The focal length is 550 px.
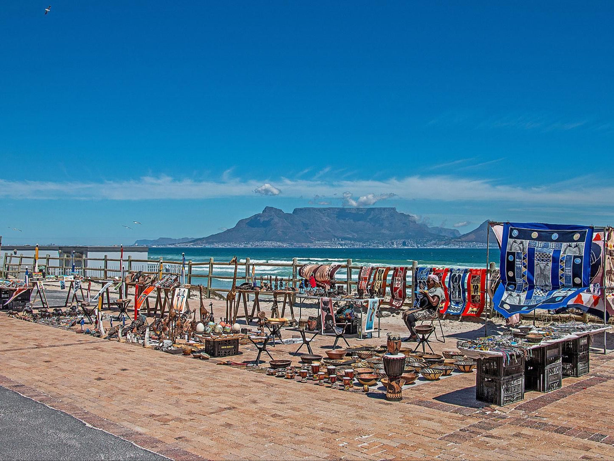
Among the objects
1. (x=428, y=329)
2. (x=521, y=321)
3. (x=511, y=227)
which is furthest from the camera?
(x=521, y=321)

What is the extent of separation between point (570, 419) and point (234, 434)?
3.36 meters

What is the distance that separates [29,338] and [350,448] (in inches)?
319

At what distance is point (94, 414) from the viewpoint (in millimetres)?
5621

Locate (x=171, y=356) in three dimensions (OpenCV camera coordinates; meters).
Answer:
(-2.25, 2.09, 9.14)

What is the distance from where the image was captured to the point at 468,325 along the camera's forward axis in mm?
13164

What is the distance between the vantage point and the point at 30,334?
10945mm

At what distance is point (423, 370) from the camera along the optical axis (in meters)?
7.45

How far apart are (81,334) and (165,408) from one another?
6.24 meters

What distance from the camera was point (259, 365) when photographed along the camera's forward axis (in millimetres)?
8367

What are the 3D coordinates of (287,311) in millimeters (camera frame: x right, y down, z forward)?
(-587, 2378, 16156)

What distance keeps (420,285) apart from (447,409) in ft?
26.3

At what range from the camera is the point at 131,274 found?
1612 centimetres

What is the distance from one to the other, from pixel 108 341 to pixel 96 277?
13.1m

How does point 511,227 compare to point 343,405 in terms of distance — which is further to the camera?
point 511,227

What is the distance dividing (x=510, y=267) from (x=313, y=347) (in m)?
4.09

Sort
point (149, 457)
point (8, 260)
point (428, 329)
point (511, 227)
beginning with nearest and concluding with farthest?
point (149, 457)
point (428, 329)
point (511, 227)
point (8, 260)

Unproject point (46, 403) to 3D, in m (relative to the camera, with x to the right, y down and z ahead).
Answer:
(-2.85, 1.89, 6.01)

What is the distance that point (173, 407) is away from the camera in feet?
19.4

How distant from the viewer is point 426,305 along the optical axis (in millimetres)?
10211

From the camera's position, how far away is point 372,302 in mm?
11312

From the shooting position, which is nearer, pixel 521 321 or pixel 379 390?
pixel 379 390

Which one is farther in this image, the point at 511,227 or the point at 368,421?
the point at 511,227
